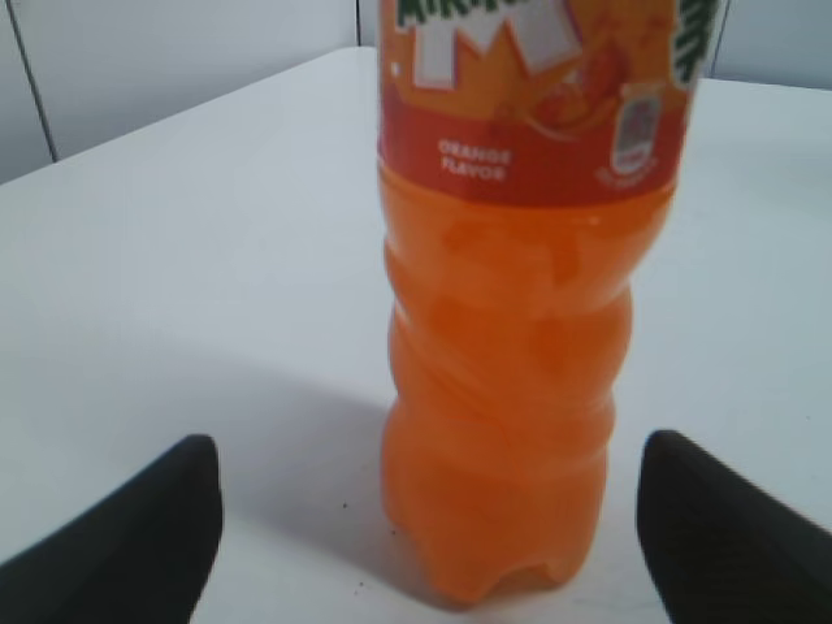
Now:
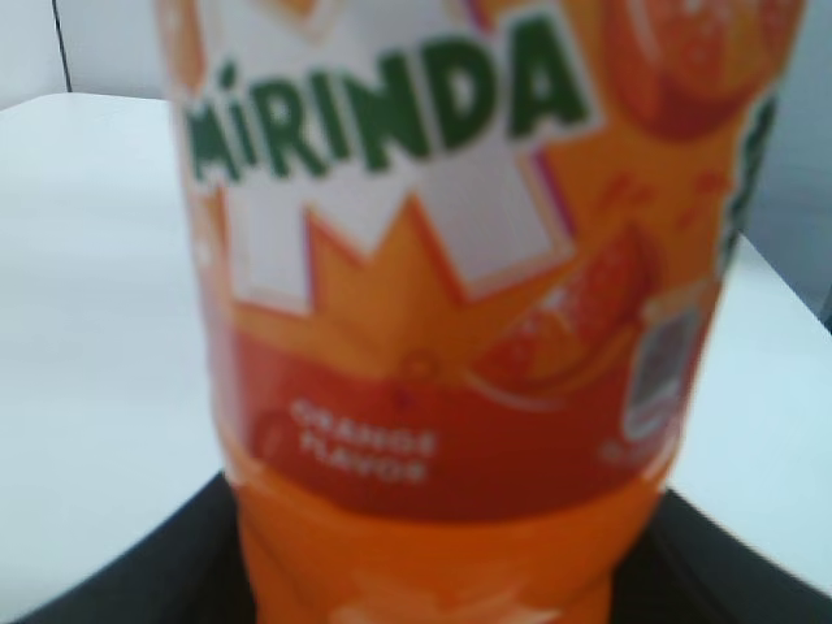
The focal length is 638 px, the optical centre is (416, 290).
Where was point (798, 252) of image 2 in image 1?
out of view
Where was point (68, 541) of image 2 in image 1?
hidden
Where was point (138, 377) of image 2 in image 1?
hidden
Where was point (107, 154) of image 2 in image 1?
hidden
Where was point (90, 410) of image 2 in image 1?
hidden
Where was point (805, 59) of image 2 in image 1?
out of view
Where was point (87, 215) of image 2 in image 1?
hidden
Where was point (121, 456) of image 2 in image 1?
hidden
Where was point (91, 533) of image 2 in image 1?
hidden
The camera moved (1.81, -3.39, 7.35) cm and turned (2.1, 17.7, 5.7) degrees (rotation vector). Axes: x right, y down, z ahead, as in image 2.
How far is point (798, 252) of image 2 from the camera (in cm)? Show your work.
In image 1: out of view, so can't triangulate
Depth ≈ 66.5 cm
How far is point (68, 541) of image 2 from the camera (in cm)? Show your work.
In image 1: hidden, so can't triangulate
Depth ≈ 19.7 cm
